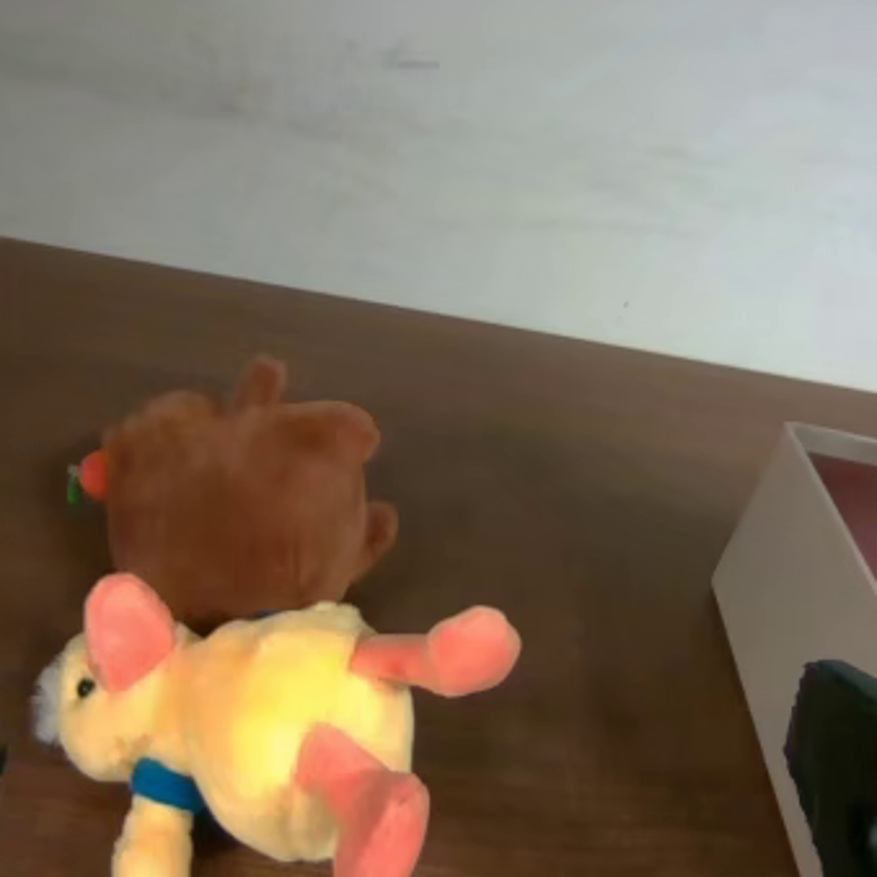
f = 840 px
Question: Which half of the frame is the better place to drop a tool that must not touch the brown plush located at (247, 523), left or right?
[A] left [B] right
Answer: [B]

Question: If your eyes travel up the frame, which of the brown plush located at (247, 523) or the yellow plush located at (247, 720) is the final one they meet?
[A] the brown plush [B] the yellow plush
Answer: [A]

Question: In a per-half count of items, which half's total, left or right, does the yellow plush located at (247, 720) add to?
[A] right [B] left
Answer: [B]

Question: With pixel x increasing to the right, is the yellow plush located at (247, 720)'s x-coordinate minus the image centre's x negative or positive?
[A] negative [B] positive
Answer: [A]

